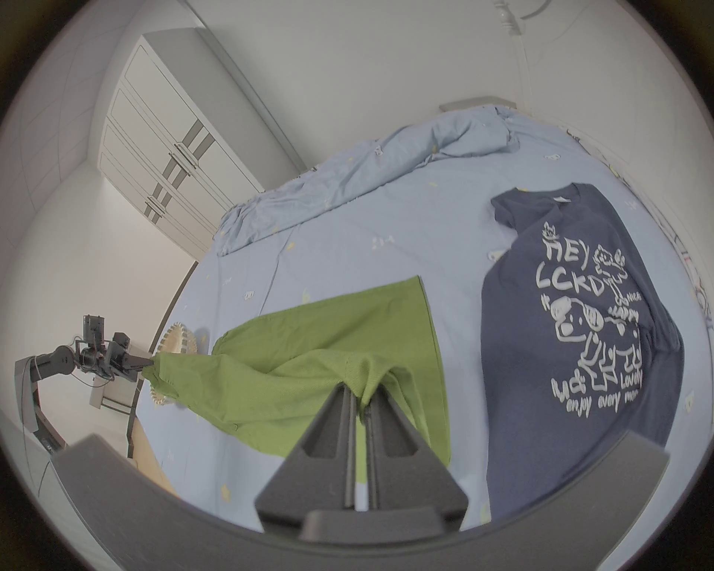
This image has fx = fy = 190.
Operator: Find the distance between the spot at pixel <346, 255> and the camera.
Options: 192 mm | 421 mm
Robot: 421 mm
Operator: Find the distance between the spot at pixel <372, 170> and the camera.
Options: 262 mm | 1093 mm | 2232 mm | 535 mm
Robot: 535 mm
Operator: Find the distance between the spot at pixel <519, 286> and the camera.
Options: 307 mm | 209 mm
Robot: 209 mm
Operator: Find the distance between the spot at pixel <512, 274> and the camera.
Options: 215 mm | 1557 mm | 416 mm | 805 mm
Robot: 215 mm
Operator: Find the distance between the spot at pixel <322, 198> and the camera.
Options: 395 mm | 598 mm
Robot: 598 mm
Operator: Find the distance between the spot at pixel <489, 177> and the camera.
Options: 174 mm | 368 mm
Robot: 368 mm
